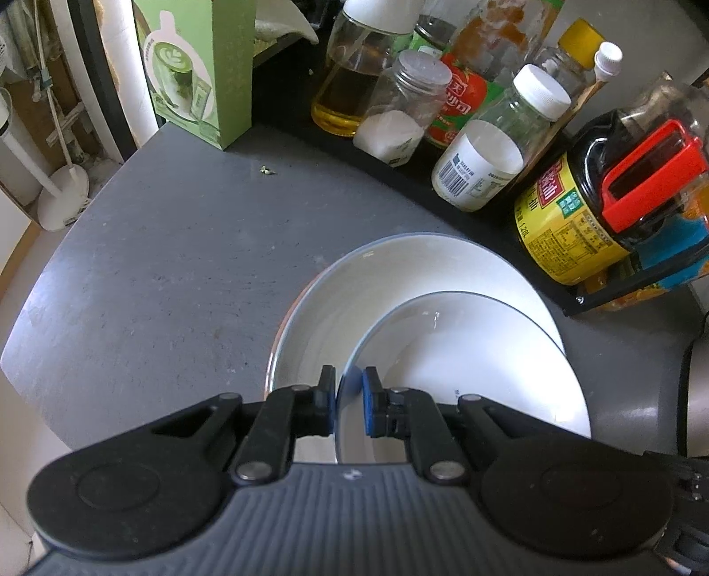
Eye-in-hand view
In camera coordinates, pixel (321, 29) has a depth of 31.1 centimetres.
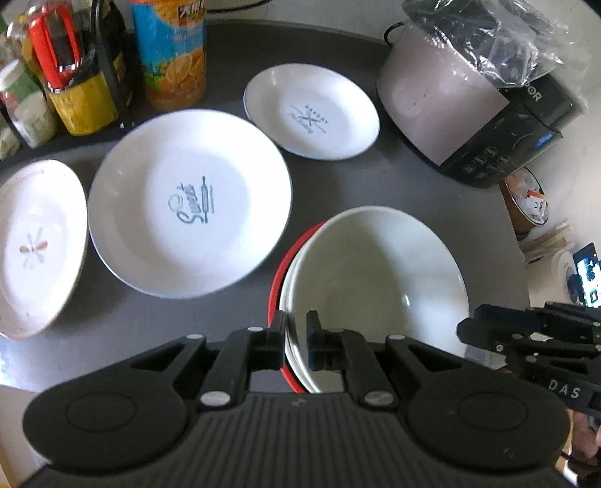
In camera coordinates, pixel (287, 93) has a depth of 34.6 centimetres.
